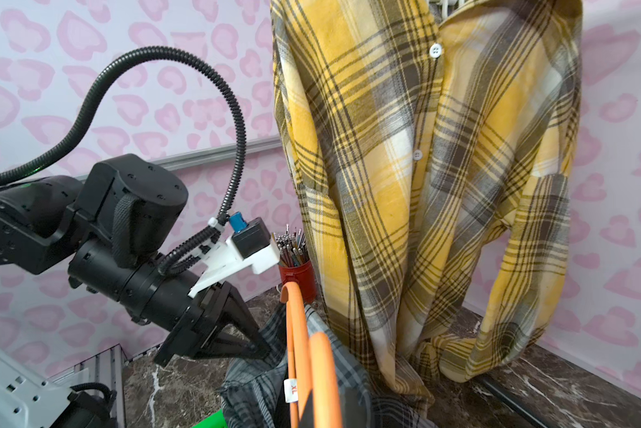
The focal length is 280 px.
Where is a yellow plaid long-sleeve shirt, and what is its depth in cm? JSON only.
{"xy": [432, 144], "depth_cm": 35.1}
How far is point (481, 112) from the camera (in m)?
0.34
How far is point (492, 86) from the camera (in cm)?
33.1
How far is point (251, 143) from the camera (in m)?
0.74
